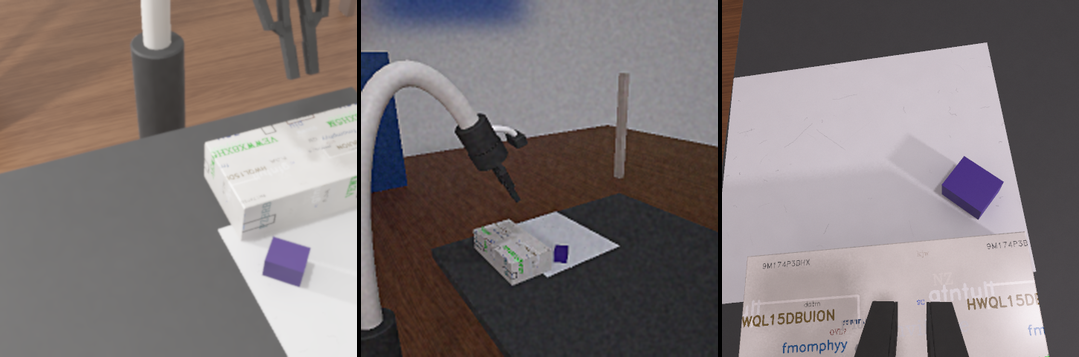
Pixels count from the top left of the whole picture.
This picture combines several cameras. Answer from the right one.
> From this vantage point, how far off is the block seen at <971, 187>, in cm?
~29.6 centimeters
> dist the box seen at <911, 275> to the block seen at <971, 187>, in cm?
~9.5 centimeters
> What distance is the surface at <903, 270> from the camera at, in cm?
~24.9 centimeters
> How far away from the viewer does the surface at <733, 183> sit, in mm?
~357 millimeters
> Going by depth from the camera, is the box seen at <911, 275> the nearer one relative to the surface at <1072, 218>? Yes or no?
yes
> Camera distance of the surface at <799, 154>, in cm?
~35.9 centimeters
